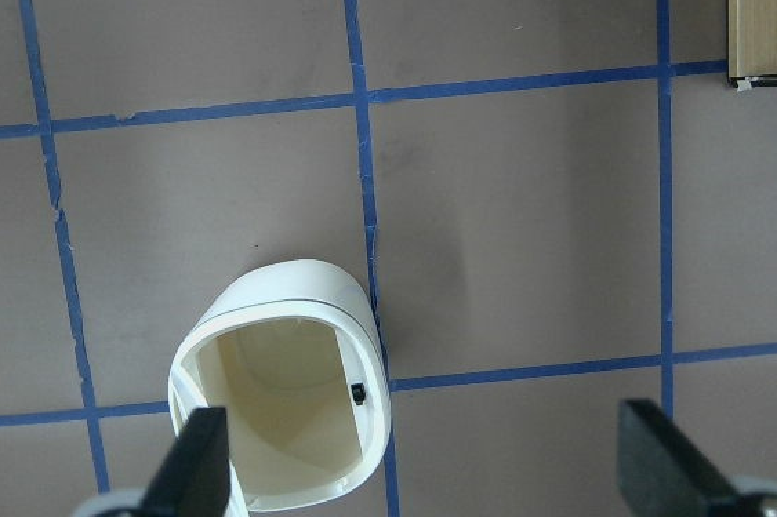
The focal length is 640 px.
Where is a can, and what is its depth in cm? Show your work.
Location: (286, 290)
Opposite edges: (168, 408), (384, 368)
Size in the image = √((384 - 168)² + (408 - 368)²) = 220 px
Physical size ≈ 13.1 cm
Depth = focal length · physical size / size in the image = 640 · 13.1 / 220 = 38.1 cm
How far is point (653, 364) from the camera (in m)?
0.533
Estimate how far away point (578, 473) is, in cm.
54.6
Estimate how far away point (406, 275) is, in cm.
51.6
